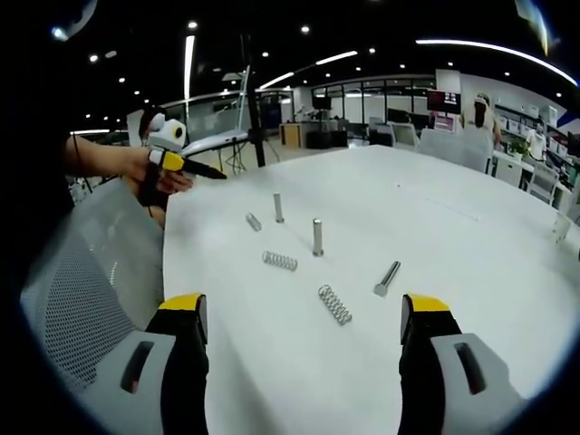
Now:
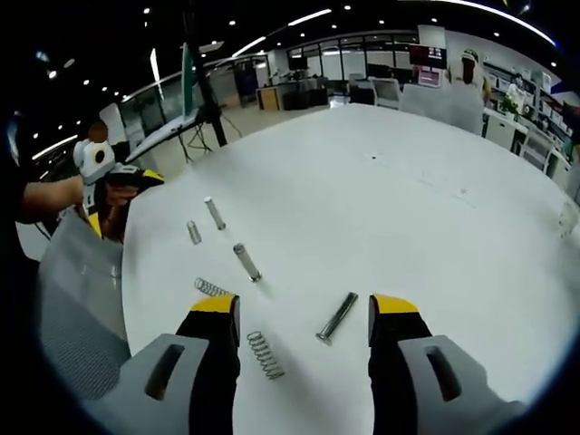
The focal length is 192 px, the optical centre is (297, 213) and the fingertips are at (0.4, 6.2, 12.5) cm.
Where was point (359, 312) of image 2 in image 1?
[402, 274]
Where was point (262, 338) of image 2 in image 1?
[331, 290]
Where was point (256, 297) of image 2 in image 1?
[320, 266]
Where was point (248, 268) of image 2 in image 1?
[317, 242]
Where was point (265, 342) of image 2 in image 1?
[334, 294]
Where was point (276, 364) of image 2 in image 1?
[345, 312]
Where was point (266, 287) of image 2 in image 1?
[327, 260]
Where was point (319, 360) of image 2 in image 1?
[377, 306]
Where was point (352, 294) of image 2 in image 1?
[397, 262]
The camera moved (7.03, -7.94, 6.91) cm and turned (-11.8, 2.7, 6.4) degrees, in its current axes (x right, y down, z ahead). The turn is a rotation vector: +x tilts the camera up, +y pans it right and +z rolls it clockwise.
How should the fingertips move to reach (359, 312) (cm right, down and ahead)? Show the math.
Same point in image 1: (402, 274)
Lens distortion: large, but it has little effect on this depth
Without the rotation = (402, 274) rotated by (11.8, -2.7, -6.4) degrees = (391, 221)
Parallax in y = 221 − 312 = -91 px
Pixels from centre = 221 − 213 = 8 px
Depth = (focal length × move down − pixels from centre × move ahead) ÷ parallax = (192 × (-7.94) − 8 × 6.91) ÷ (-91) = (-1524.48 − 55.28) ÷ (-91) = -1579.76 ÷ (-91) = 17.4 cm
Right of the camera ≈ 6.4 cm
Down from the camera ≈ 10.3 cm
Offset = (right, down, depth) − fingertips = (6.4, 10.3, 17.4) − (0.4, 6.2, 12.5) = (6.0, 4.1, 4.9) cm
Between the fingers? no
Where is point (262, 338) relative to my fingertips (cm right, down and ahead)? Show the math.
Same point in image 1: (331, 290)
Lens distortion: too large to triangulate
Depth by eye ≈ 16.1 cm
Right of the camera ≈ -3.6 cm
Down from the camera ≈ 12.6 cm
Offset = (right, down, depth) − fingertips = (-3.6, 12.6, 16.1) − (0.4, 6.2, 12.5) = (-4.0, 6.4, 3.6) cm
Between the fingers? no
